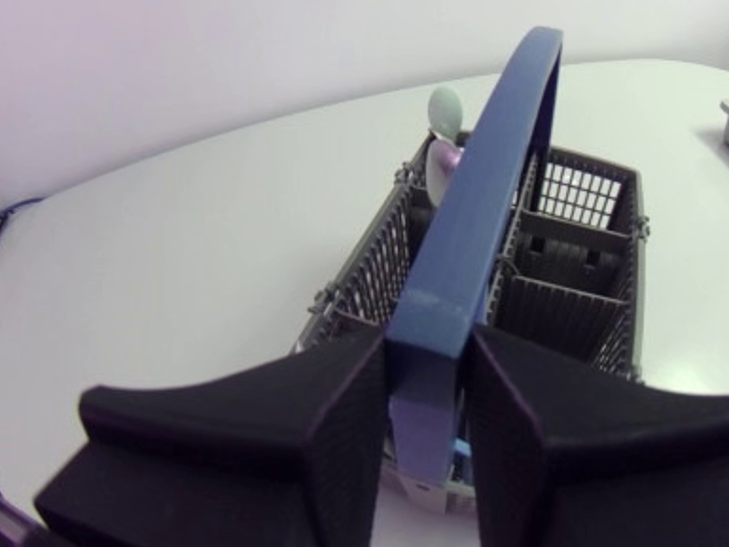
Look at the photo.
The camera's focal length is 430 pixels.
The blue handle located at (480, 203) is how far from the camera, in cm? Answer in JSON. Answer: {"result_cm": 10.9}
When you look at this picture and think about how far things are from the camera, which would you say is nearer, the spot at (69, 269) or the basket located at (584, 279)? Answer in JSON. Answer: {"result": "basket located at (584, 279)"}
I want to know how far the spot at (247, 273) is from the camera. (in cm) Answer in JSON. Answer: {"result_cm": 38.5}
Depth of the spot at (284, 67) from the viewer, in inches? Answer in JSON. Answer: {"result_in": 20.4}
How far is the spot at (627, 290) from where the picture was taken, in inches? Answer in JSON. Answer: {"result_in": 7.8}
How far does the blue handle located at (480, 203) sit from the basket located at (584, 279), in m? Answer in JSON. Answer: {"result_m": 0.175}
